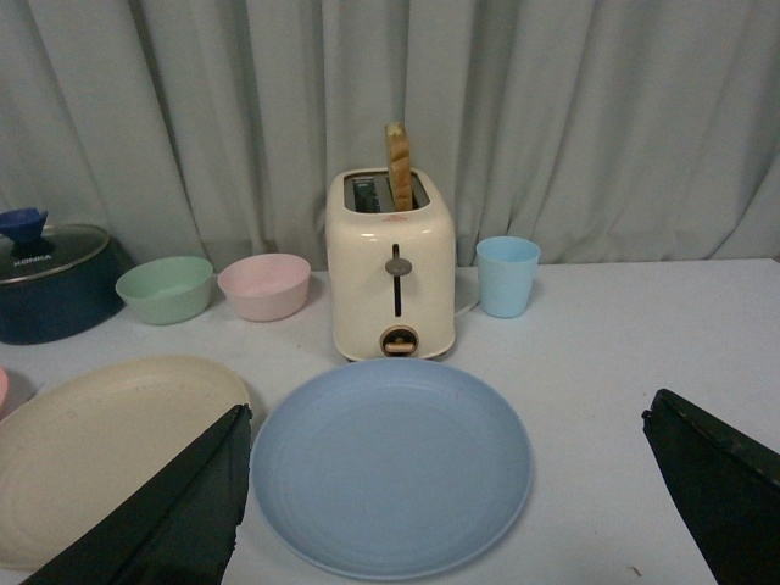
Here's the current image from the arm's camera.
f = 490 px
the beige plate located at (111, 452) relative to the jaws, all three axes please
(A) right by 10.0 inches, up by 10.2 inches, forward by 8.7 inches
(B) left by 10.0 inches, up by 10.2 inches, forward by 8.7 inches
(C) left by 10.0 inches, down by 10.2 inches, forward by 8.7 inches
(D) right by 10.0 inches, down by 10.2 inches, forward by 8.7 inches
C
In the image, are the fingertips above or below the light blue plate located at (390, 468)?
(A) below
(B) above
B
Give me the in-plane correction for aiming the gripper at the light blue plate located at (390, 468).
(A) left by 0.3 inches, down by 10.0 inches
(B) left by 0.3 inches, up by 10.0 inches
A
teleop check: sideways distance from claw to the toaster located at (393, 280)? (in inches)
left by 0.3 inches
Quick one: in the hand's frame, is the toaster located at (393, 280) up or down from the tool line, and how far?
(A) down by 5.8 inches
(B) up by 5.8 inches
A
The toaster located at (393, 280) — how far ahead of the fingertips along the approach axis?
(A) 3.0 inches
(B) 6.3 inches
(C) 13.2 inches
C
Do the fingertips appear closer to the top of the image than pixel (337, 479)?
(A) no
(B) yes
B
